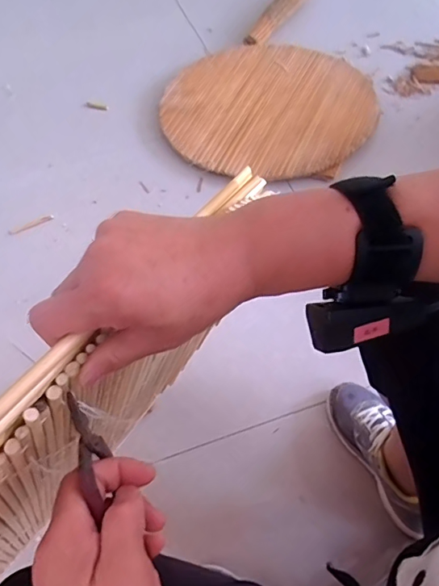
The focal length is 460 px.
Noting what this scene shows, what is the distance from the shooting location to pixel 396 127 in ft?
3.92

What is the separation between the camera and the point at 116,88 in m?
1.35

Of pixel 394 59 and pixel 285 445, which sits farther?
pixel 394 59

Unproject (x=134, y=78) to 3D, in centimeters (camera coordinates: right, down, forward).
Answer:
(-26.0, -65.5, 141.0)

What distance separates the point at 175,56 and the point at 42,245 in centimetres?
79.0

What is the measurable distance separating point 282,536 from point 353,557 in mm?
107

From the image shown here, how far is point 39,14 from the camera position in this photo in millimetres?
1708

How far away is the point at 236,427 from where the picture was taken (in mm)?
877

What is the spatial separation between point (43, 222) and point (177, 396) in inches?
21.14

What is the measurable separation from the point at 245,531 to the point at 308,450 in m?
0.16

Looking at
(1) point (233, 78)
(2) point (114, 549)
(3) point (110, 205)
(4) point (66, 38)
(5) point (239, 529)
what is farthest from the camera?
(4) point (66, 38)

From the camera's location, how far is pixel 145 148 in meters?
1.16

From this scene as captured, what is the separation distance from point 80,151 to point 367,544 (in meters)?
1.07

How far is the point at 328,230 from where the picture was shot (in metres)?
0.25

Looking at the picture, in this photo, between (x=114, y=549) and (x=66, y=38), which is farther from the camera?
(x=66, y=38)

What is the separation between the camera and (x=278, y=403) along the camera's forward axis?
0.90 m

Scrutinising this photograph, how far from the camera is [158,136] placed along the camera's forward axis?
1.18m

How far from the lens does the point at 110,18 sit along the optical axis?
1.65 m

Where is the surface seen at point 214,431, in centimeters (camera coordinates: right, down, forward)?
(-1.0, 26.0, 86.6)

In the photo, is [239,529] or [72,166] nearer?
[239,529]

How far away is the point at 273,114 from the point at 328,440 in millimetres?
831

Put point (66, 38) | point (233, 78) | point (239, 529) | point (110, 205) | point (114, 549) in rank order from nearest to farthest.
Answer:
point (114, 549), point (239, 529), point (110, 205), point (233, 78), point (66, 38)

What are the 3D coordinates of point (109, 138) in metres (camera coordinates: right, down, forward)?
(-0.288, -0.405, 1.207)
